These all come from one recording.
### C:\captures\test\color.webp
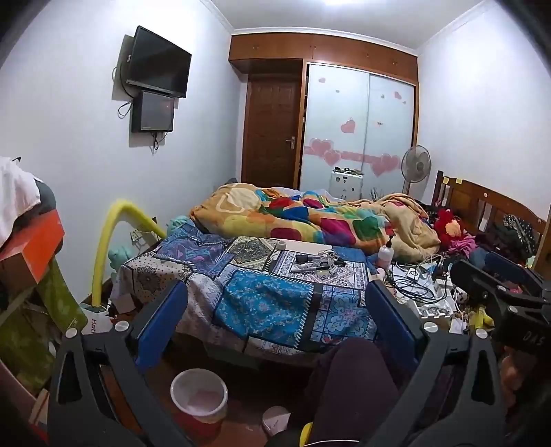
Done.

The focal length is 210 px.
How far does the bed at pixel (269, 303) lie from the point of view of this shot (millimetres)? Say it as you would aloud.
Five hundred eighty-four millimetres.

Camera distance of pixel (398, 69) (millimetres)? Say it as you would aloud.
One thousand eight hundred sixty-eight millimetres.

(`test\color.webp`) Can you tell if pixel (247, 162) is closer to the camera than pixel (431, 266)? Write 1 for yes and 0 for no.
0

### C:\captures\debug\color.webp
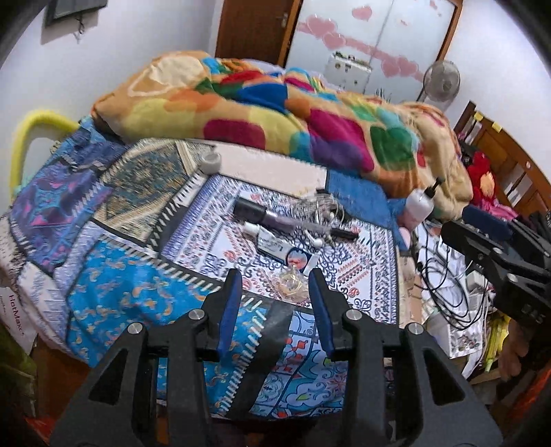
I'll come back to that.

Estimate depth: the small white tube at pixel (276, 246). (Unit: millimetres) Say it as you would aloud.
Two hundred sixty-one millimetres.

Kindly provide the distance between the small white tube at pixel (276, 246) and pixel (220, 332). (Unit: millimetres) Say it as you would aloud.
One hundred ninety millimetres.

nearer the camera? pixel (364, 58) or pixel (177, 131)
Pixel (177, 131).

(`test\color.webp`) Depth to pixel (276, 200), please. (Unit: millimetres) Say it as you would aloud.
One thousand two hundred fifty-six millimetres.

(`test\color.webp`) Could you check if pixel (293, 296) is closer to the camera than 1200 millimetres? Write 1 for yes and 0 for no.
1

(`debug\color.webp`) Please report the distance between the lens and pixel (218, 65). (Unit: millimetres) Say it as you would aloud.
Five hundred ninety-nine millimetres.

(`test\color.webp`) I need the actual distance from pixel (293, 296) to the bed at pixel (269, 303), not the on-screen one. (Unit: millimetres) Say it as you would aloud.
Seventy-four millimetres.

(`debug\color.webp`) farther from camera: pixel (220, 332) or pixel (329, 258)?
Pixel (329, 258).

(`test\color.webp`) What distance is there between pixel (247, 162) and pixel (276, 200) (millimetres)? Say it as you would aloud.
Two thousand two hundred fourteen millimetres.

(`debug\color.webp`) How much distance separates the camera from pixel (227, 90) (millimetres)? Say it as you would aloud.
Five hundred eight millimetres.

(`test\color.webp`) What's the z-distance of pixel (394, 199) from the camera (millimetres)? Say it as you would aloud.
One thousand one hundred eighteen millimetres.

